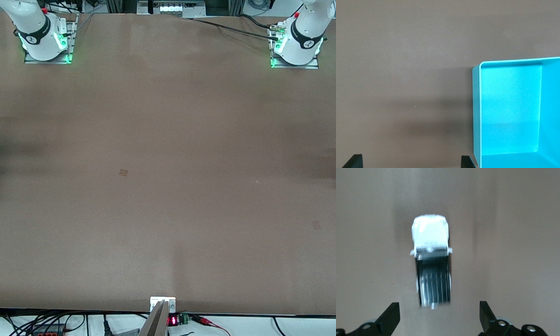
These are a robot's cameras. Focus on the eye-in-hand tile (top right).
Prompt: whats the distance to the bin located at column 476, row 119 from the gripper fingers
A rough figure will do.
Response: Approx. 37 centimeters

